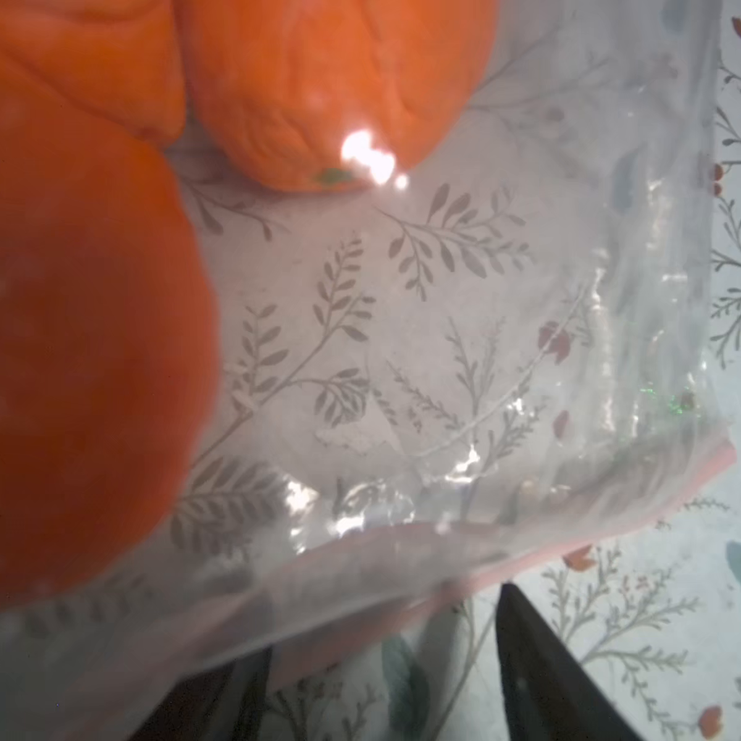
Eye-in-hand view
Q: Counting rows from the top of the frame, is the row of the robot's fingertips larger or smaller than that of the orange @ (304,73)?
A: The row number is larger for the robot's fingertips.
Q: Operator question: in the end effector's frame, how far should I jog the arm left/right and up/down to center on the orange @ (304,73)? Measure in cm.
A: Move the gripper 1.6 cm to the left and 10.0 cm up.
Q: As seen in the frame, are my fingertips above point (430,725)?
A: Yes.
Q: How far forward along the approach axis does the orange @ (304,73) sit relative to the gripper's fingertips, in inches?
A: Roughly 1.6 in ahead of the tips.
